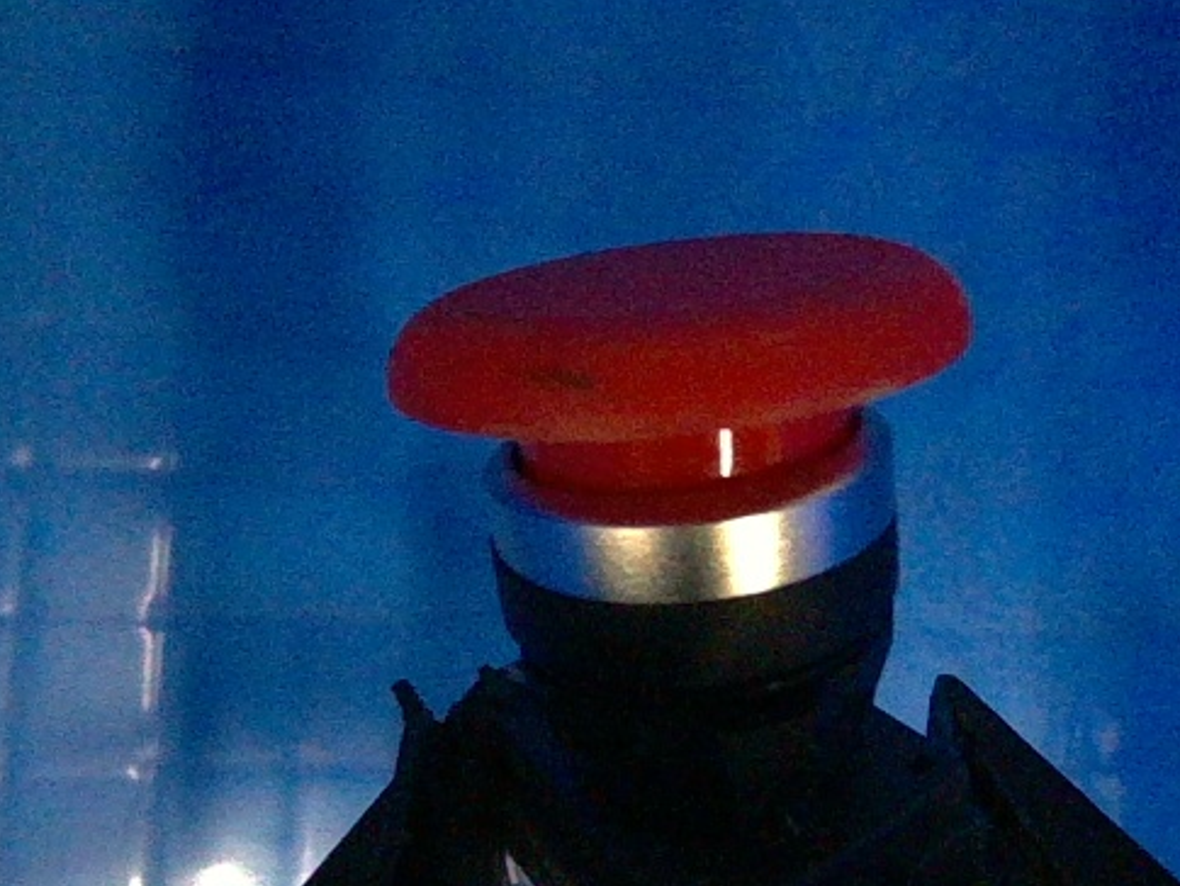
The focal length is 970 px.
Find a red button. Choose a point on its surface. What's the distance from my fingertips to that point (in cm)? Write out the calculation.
Where the fingertips would meet: at (728, 707), depth ≈ 10.0 cm
Red button: at (697, 361), depth ≈ 6.4 cm
Forward = object depth - fingertip depth = 6.4 - 10.0 = -3.6 cm
Right of the fingertips ≈ -0.5 cm
Down from the fingertips ≈ -3.1 cm
Total distance = sqrt(forward^2 + right^2 + down^2) = sqrt((-3.6)^2 + (-0.5)^2 + (-3.1)^2) = 4.8 cm
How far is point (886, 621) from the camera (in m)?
0.081
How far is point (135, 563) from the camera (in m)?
0.176
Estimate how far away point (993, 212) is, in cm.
20.2
